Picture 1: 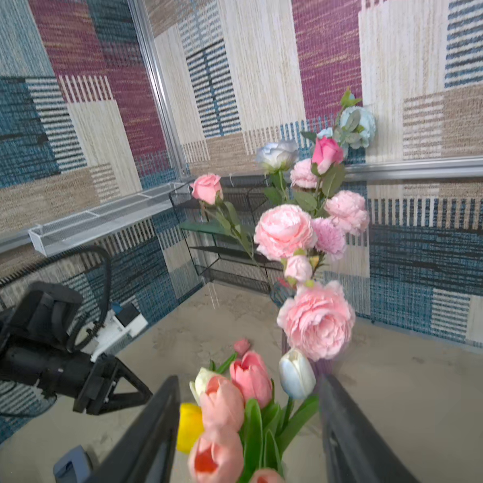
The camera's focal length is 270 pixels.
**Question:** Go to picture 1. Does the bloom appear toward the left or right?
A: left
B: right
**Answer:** B

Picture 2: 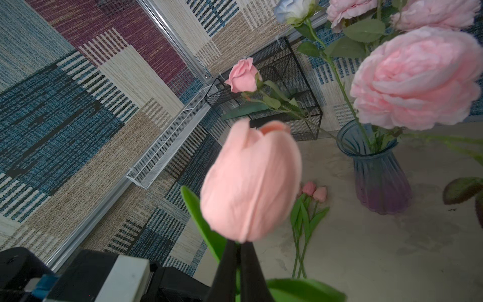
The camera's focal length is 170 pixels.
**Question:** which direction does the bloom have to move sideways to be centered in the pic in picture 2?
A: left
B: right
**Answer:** A

